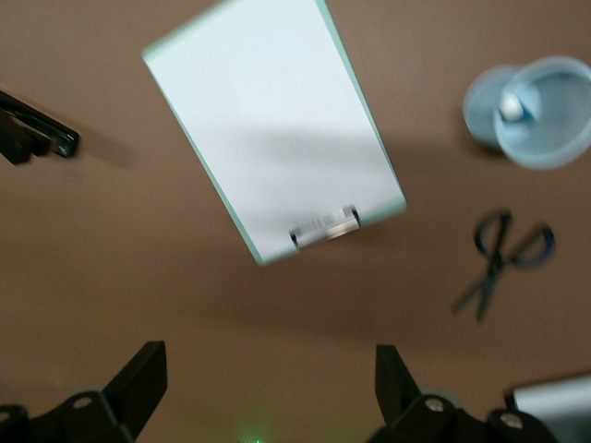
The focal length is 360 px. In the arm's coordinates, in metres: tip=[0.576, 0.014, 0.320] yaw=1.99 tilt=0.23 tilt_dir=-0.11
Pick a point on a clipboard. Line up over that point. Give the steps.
Clipboard: at (255, 78)
Where the gripper would land: (316, 191)
Error right in the picture ≈ -0.073 m
Error up in the picture ≈ 0.140 m
Picture right, in the arm's axes = (cos(yaw), sin(yaw)) = (cos(1.99), sin(1.99)) = (-0.407, 0.913)
Picture up, in the arm's axes = (-sin(yaw), cos(yaw)) = (-0.913, -0.407)
Move = error right · picture right + error up · picture up = -0.073 · (-0.407, 0.913) + 0.140 · (-0.913, -0.407) = (-0.098, -0.124) m
New position = tip + move = (0.576, 0.014) + (-0.098, -0.124) = (0.478, -0.110) m
Length of the move = √((-0.098)² + (-0.124)²) = 0.158 m
Already lined up (within 0.02 m)? 0.158 ≥ 0.02, so no
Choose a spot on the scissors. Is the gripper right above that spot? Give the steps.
Scissors: at (520, 257)
Where the gripper would land: (316, 191)
Error right in the picture ≈ 0.270 m
Error up in the picture ≈ -0.086 m
Picture right, in the arm's axes = (cos(yaw), sin(yaw)) = (cos(1.99), sin(1.99)) = (-0.407, 0.913)
Picture up, in the arm's axes = (-sin(yaw), cos(yaw)) = (-0.913, -0.407)
Move = error right · picture right + error up · picture up = 0.270 · (-0.407, 0.913) + (-0.086) · (-0.913, -0.407) = (-0.031, 0.282) m
New position = tip + move = (0.576, 0.014) + (-0.031, 0.282) = (0.545, 0.296) m
Length of the move = √((-0.031)² + 0.282²) = 0.284 m
Lined up (within 0.02 m)? 0.284 ≥ 0.02, so no
